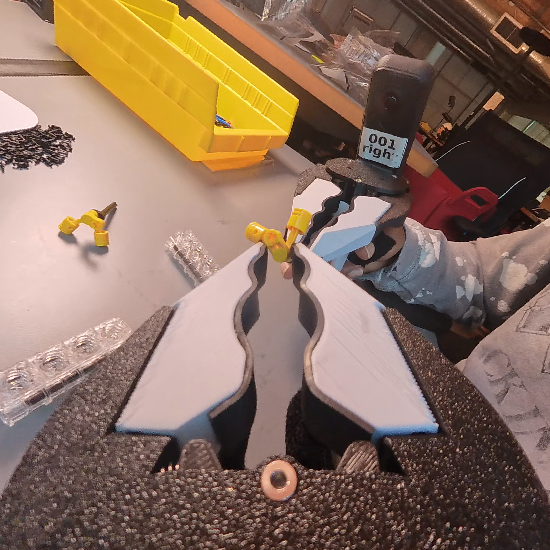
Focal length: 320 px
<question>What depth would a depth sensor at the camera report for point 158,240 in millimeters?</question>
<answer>About 282 millimetres.</answer>
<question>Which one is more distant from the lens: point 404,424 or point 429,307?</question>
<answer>That's point 429,307.</answer>
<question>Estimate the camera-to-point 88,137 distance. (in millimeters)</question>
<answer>338 millimetres from the camera.</answer>
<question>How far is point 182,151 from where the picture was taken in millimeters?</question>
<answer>Estimated at 411 millimetres.</answer>
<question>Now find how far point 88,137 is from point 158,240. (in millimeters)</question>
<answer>Somewhere around 155 millimetres.</answer>
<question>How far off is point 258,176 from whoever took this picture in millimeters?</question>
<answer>494 millimetres from the camera.</answer>
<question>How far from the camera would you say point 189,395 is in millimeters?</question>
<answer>Roughly 70 millimetres.</answer>
